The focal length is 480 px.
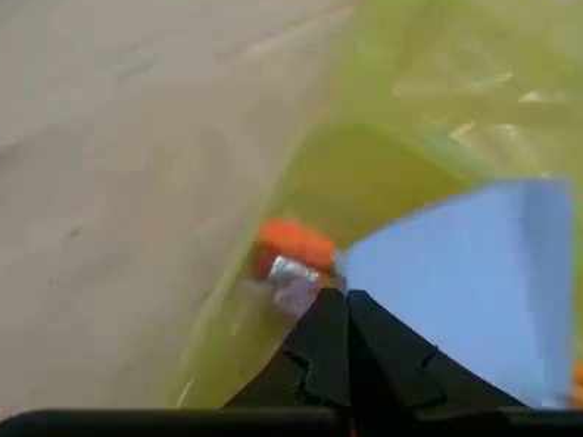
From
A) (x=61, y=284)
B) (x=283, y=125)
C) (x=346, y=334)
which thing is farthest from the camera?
(x=283, y=125)

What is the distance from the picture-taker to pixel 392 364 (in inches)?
2.78

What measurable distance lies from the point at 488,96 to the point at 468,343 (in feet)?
0.412

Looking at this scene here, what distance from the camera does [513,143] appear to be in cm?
20.3

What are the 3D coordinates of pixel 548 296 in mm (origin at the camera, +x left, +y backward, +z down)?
(-73, -133, 22)

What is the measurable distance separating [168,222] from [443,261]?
0.077 m

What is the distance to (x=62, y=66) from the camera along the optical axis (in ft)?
0.466

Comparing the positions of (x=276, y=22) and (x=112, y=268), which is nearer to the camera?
(x=112, y=268)

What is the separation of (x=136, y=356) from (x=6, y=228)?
0.046 meters

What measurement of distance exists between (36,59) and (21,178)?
0.038 meters

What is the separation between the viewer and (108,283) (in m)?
0.127

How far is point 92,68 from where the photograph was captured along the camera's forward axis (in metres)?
0.145

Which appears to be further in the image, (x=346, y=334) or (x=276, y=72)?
(x=276, y=72)

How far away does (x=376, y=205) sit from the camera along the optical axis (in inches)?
6.48

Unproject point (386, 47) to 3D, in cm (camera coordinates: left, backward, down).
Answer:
(-3.9, -19.4, -6.9)

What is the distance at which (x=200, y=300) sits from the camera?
0.439ft

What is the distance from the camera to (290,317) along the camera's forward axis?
14.1 cm

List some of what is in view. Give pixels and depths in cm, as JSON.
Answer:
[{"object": "pale blue notepad", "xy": [482, 283], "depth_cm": 12.7}, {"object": "orange pencil", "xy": [293, 246], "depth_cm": 14.0}]
